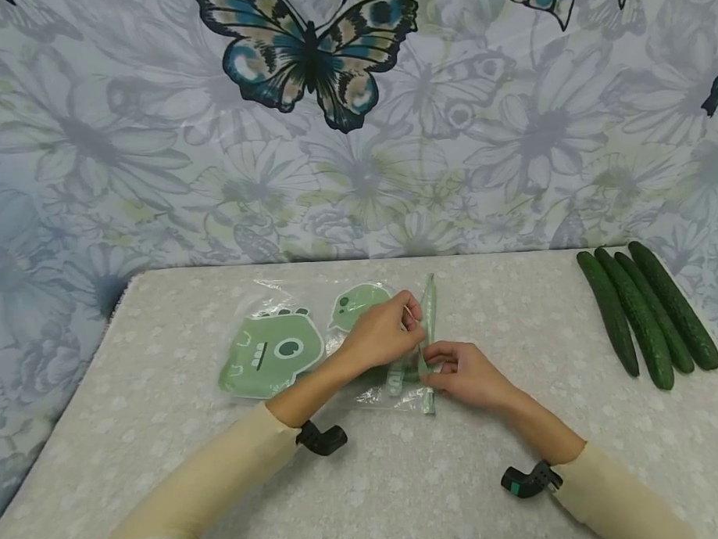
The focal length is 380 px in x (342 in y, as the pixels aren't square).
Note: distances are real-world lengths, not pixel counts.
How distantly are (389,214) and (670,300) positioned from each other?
50.8 centimetres

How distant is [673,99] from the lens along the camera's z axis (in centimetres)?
43.0

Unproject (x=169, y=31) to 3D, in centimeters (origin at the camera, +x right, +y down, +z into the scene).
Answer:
(-18.9, -27.0, 41.6)

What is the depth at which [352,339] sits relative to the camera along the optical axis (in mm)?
492

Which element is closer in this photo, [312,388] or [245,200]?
[312,388]

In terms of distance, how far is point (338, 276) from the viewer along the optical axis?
70.1 centimetres

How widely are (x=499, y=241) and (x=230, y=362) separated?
50.7 cm

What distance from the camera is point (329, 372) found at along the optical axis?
0.450 meters

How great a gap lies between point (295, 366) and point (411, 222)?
32.5cm

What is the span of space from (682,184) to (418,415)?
61.7 centimetres

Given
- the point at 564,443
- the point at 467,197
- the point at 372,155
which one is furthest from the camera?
the point at 467,197

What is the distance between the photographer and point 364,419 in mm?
540

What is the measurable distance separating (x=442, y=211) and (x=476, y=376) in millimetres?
309

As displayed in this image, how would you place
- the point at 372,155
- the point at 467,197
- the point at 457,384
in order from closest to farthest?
1. the point at 457,384
2. the point at 372,155
3. the point at 467,197

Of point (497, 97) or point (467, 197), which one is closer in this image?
point (497, 97)

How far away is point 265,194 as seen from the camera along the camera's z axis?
61.8cm

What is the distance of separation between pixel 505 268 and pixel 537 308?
0.107m

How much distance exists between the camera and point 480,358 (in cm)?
48.6

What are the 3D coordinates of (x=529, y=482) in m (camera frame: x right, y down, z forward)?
(0.197, 0.276, 0.414)

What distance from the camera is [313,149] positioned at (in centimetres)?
56.3

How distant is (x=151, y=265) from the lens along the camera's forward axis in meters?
0.771

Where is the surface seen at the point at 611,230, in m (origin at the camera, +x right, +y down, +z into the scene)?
(0.485, -0.084, 0.654)

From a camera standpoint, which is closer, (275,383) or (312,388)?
(312,388)
